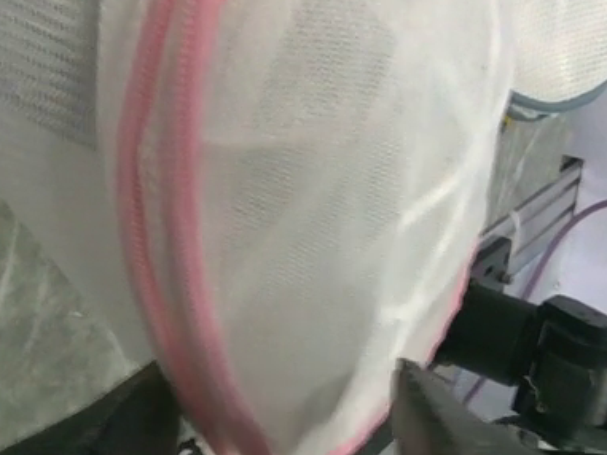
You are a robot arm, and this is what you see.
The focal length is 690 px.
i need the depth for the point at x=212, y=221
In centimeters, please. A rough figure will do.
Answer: 11
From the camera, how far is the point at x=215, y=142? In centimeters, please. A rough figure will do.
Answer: 11
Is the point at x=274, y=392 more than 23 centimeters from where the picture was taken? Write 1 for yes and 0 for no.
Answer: 0
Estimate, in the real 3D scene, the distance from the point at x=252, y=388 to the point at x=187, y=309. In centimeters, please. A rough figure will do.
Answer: 2
